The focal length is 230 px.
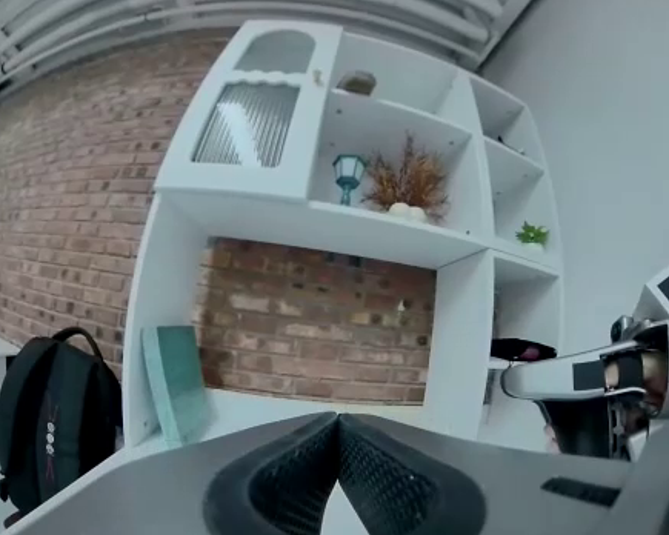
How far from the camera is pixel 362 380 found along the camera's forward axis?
25.97 inches

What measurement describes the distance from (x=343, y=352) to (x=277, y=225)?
0.416 metres

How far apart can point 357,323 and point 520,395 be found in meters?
0.577

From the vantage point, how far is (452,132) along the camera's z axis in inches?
21.75

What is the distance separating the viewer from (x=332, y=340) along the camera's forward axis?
674 mm

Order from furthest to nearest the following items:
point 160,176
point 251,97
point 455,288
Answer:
point 455,288 → point 251,97 → point 160,176

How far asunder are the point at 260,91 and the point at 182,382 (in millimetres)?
664

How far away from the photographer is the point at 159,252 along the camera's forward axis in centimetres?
40.7

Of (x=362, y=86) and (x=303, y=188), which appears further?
(x=362, y=86)

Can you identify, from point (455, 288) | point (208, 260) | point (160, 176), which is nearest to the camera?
point (160, 176)

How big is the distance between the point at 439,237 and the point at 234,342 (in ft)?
1.992

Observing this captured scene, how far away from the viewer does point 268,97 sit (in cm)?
46.3

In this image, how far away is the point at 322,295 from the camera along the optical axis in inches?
27.49

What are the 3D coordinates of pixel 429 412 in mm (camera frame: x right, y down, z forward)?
(266, 393, 535)

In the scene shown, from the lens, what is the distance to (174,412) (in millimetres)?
335

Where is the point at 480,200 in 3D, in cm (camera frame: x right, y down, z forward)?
(34.1, -16.5, 49.5)

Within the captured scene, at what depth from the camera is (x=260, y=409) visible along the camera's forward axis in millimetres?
523

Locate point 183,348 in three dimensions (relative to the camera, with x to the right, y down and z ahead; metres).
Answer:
(-0.337, 0.172, 0.442)

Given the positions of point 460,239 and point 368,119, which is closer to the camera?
point 460,239

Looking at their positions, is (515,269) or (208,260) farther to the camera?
(208,260)

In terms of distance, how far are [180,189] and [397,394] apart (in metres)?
0.796

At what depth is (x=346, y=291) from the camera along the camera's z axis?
0.714m

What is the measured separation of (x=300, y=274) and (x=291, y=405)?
14.89 inches
